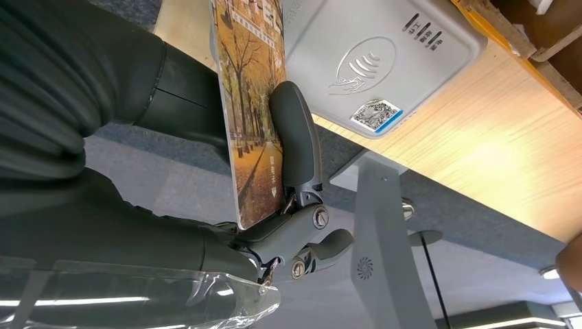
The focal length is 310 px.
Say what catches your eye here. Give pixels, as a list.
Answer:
- smooth white card reader (380, 65)

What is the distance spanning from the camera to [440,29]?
13.8 centimetres
